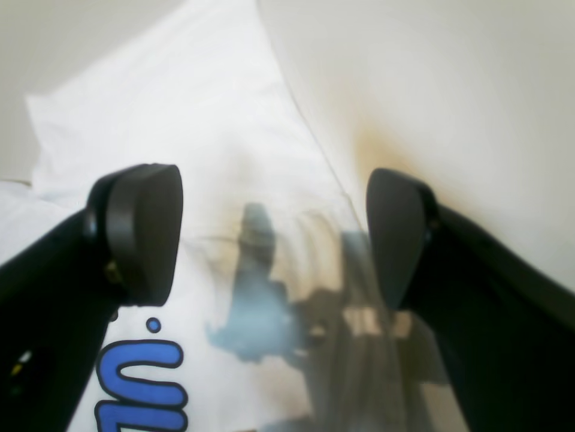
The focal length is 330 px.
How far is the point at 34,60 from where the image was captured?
0.756ft

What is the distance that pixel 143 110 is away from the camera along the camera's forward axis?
0.219m

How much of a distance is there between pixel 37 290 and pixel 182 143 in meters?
0.170

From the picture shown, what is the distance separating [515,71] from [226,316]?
0.727 ft

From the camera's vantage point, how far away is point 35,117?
23.3cm

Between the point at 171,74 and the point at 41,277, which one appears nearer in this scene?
the point at 41,277

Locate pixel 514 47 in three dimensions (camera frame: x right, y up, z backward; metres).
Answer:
(0.123, 0.092, -0.183)

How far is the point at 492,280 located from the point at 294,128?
0.524ft

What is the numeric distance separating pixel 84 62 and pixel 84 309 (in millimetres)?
222

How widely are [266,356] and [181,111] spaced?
170 mm

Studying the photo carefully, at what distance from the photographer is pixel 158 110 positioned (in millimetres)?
217

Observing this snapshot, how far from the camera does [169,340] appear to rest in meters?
0.225

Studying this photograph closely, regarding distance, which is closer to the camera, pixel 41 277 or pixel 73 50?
pixel 41 277

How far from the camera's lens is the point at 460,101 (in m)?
0.188

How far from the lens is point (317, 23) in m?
0.199

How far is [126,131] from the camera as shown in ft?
0.727

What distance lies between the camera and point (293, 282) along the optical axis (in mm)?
208

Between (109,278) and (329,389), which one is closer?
(109,278)

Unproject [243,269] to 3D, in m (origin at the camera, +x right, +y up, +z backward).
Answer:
(-0.029, -0.035, -0.213)

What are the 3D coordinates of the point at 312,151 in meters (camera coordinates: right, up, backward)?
(0.015, 0.039, -0.202)

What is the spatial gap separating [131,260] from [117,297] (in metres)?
0.014
